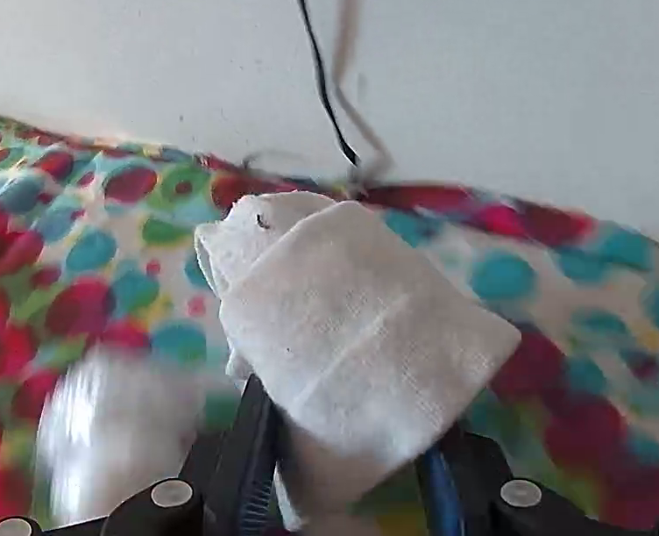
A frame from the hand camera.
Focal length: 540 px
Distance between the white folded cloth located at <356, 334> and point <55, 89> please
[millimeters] About 260 millimeters.
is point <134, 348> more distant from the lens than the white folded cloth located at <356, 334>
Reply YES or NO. YES
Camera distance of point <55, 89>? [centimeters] I'd say 26.7 centimeters.
